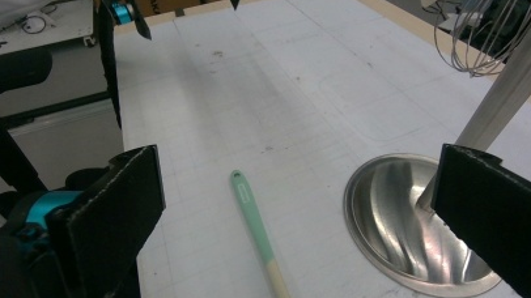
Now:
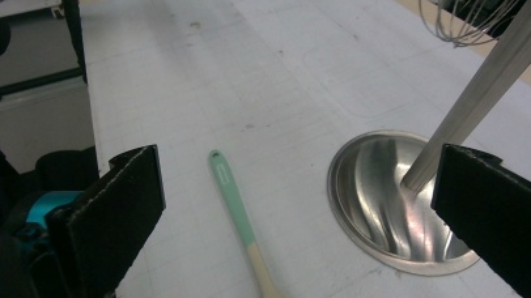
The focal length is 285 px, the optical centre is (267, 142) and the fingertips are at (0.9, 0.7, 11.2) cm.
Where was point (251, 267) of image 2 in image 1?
[270, 283]
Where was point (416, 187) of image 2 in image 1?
[431, 209]
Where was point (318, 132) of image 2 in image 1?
[334, 155]
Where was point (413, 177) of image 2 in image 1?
[428, 198]
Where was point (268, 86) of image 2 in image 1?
[286, 111]
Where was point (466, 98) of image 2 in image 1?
[475, 122]
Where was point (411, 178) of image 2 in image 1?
[425, 199]
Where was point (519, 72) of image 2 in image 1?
[527, 95]
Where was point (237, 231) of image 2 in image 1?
[257, 248]
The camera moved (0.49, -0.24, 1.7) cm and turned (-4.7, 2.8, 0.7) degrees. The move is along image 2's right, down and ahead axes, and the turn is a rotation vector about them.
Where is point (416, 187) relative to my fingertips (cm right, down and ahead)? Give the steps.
Same point in image 1: (431, 209)
Lens distortion: small
Without the rotation = (431, 209) rotated by (4.7, -2.8, -0.7) degrees = (411, 182)
Disparity in x = 411 - 416 = -5 px, too small to triangulate
Depth ≈ 24.5 cm
Right of the camera = (x - centre x) · depth / focal length = (416 - 267) · 24.5 / 285 = 12.8 cm
Down from the camera = (y - centre y) · depth / focal length = (187 - 142) · 24.5 / 285 = 3.9 cm
From the fingertips = (right, down, depth) - fingertips = (12.8, 3.9, 24.5) - (0.9, 0.7, 11.2) = (11.9, 3.2, 13.3) cm
Between the fingers? no
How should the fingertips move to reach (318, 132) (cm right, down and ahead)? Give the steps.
Same point in image 1: (334, 155)
Lens distortion: small
Without the rotation = (334, 155) rotated by (4.7, -2.8, -0.7) degrees = (319, 131)
Disparity in x = 319 - 318 = 1 px, too small to triangulate
Depth ≈ 31.5 cm
Right of the camera = (x - centre x) · depth / focal length = (318 - 267) · 31.5 / 285 = 5.6 cm
Down from the camera = (y - centre y) · depth / focal length = (132 - 142) · 31.5 / 285 = -1.1 cm
From the fingertips = (right, down, depth) - fingertips = (5.6, -1.1, 31.5) - (0.9, 0.7, 11.2) = (4.7, -1.8, 20.3) cm
Between the fingers? no
